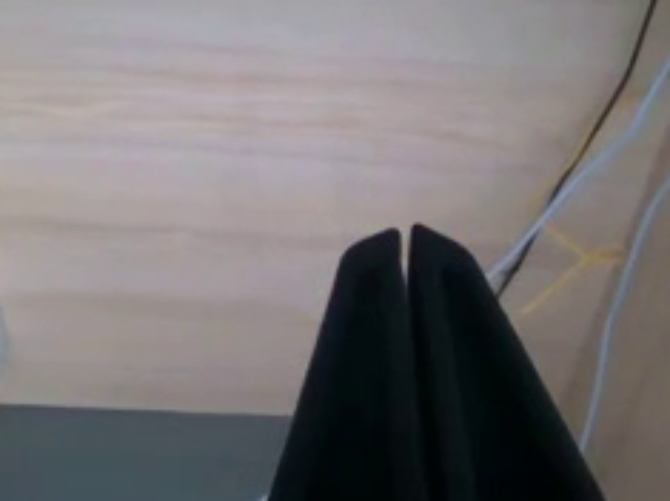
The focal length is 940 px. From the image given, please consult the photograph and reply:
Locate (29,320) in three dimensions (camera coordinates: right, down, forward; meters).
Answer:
(-0.340, 0.080, 1.058)

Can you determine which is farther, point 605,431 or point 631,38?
point 605,431

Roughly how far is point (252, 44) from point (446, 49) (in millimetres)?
166

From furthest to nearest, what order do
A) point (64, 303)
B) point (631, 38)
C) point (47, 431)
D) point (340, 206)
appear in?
point (47, 431)
point (64, 303)
point (340, 206)
point (631, 38)

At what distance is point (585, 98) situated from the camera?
2.806ft

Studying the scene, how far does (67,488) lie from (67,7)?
0.565m

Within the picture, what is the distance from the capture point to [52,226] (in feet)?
3.166

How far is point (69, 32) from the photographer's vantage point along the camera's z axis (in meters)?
0.817

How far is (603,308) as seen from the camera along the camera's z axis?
994 millimetres

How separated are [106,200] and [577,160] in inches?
17.94

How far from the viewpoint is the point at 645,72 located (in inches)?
32.37

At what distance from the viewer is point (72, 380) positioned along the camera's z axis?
1.129 m

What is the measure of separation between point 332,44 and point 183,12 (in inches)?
5.00

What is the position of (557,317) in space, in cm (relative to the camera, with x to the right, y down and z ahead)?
(24.2, 7.5, 103.5)

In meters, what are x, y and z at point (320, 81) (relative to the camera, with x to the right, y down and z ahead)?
(-0.013, -0.148, 0.850)

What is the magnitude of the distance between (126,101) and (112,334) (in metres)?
0.317

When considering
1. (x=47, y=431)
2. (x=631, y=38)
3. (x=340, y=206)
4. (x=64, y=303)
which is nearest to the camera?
(x=631, y=38)

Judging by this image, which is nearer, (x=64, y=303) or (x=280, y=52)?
(x=280, y=52)

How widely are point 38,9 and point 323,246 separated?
1.179ft

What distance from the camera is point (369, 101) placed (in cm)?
86.4

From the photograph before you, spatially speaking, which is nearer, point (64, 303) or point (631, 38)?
point (631, 38)

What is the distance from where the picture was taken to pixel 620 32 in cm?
80.9

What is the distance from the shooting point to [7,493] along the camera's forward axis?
1.083 m
